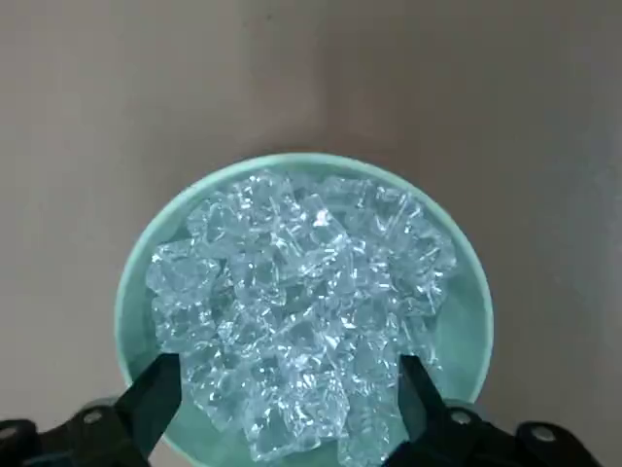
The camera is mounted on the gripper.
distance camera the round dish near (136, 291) about 13.6 centimetres
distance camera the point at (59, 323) about 19.0 centimetres
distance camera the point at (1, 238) about 18.0 centimetres
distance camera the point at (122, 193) about 17.5 centimetres
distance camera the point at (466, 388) about 13.7 centimetres
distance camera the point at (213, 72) about 16.3 centimetres
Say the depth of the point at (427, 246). about 13.8 centimetres
